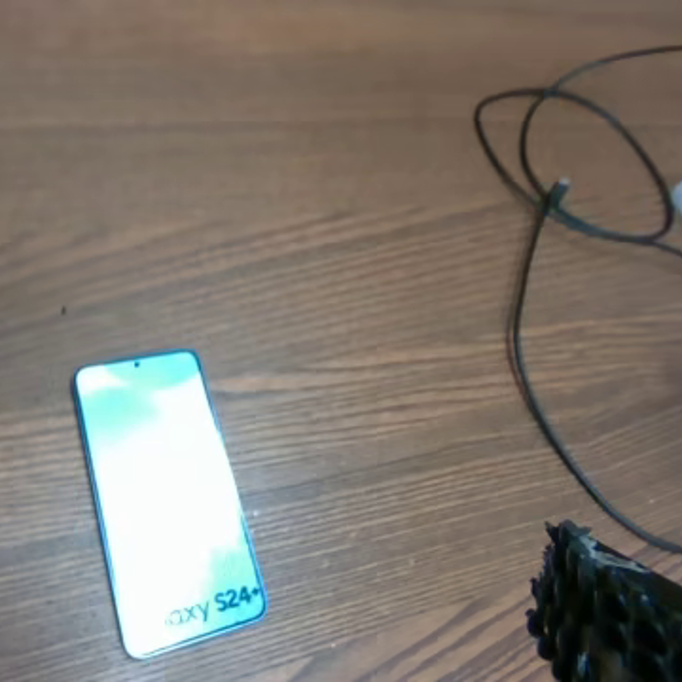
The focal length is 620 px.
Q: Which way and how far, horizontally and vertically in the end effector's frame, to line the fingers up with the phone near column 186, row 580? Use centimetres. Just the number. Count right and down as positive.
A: [-3.6, 18.0]
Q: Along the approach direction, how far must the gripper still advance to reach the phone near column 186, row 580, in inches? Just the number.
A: 6.4
